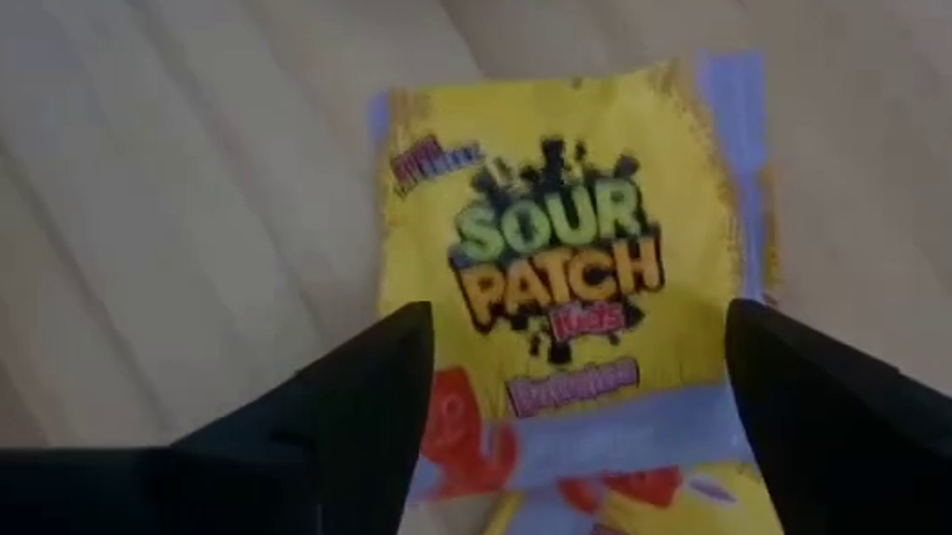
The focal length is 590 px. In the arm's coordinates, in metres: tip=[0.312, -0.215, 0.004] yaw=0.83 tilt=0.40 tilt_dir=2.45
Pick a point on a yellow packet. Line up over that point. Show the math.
Yellow packet: at (572, 287)
Where the gripper would land: (569, 324)
Gap right in the picture ≈ 0.000 m
Gap up in the picture ≈ 0.007 m
Picture right, in the arm's axes = (cos(yaw), sin(yaw)) = (cos(0.83), sin(0.83)) = (0.675, 0.738)
Picture up, in the arm's axes = (-sin(yaw), cos(yaw)) = (-0.738, 0.675)
Move = gap right × picture right + gap up × picture up = 0.000 × (0.675, 0.738) + 0.007 × (-0.738, 0.675) = (-0.005, 0.005) m
Target = tip + move = (0.312, -0.215) + (-0.005, 0.005) = (0.307, -0.210) m
Length of the move = √((-0.005)² + 0.005²) = 0.007 m
Lined up already (within 0.02 m)? 0.007 < 0.02, so yes
